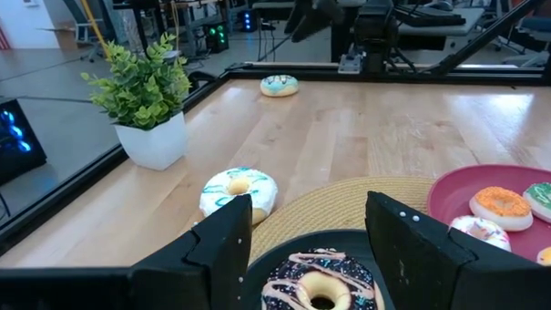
Aligning the TCP with the chocolate donut at [318, 287] requires a shift to the right.
The approach-axis offset between the TCP and the chocolate donut at [318, 287] is 7 cm.
